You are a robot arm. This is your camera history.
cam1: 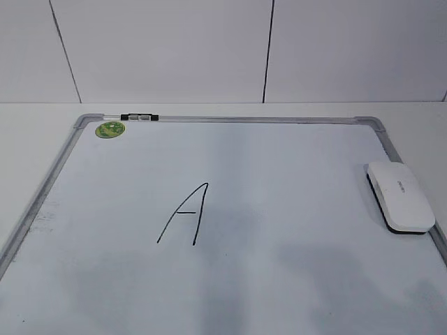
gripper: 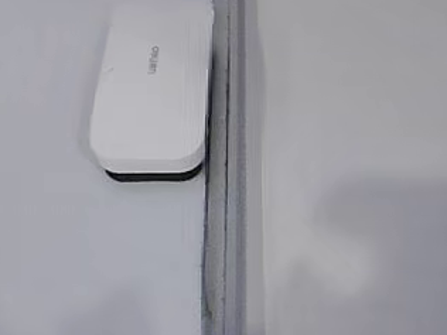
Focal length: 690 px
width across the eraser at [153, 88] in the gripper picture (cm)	6.1
